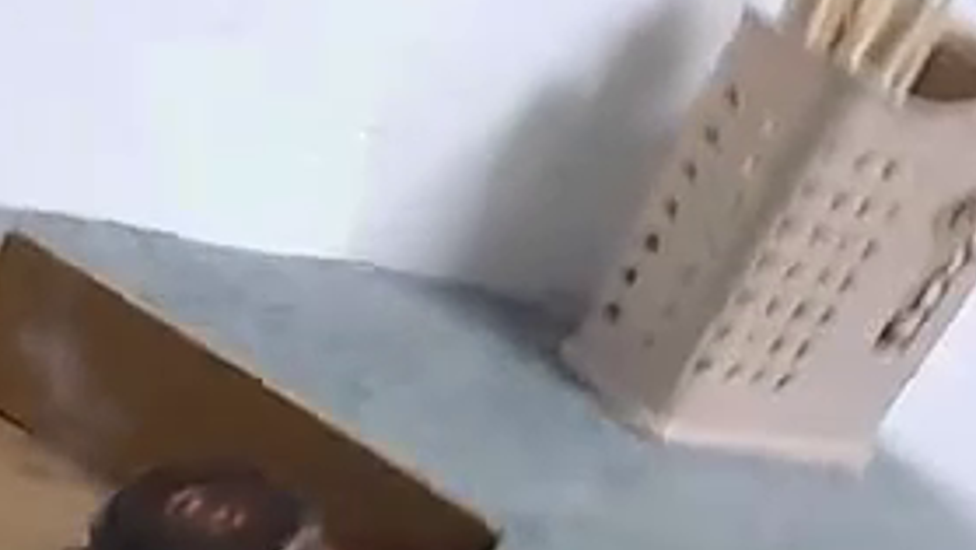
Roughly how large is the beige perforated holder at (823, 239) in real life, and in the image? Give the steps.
Actual size ≈ 19.6 cm
Edges: (669, 438), (951, 16)
Size in the image = √((951 - 669)² + (438 - 16)²) = 508 px
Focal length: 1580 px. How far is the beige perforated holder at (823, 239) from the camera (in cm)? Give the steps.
Distance = focal length × actual size / size in the image = 1580 × 19.6 / 508 = 61.0 cm
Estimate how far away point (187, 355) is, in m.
0.413
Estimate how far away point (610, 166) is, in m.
0.683
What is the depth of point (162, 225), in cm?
59.1
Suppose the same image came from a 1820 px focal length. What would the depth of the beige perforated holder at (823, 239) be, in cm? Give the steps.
Distance = focal length × actual size / size in the image = 1820 × 19.6 / 508 = 70.2 cm
